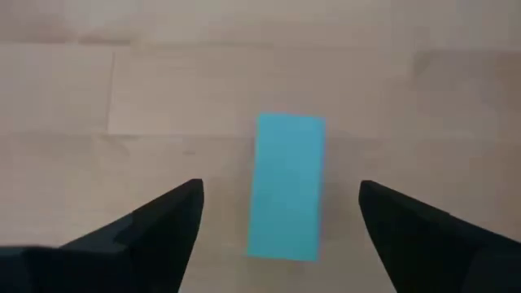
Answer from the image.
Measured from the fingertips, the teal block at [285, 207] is 1.2 cm away.
